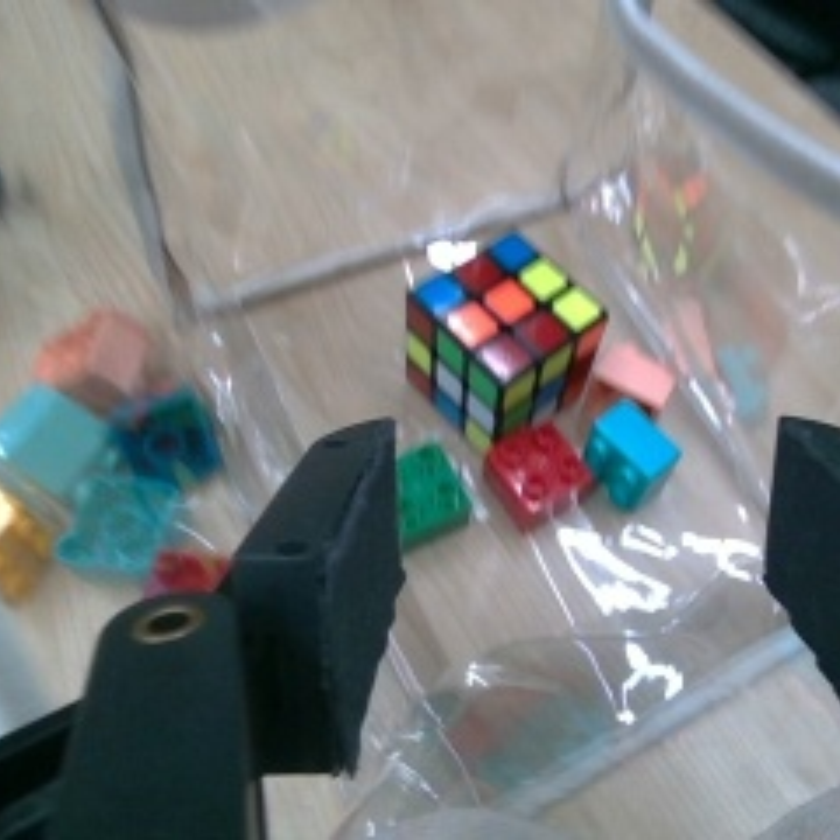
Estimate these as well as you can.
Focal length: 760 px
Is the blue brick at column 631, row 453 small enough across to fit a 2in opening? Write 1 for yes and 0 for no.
1

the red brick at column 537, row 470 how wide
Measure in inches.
1.3in

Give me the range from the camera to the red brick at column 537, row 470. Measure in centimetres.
29.4cm

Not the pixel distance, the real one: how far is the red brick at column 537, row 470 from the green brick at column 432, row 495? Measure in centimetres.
4.2cm

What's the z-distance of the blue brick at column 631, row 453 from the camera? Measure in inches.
11.4in

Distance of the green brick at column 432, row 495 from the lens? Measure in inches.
11.1in

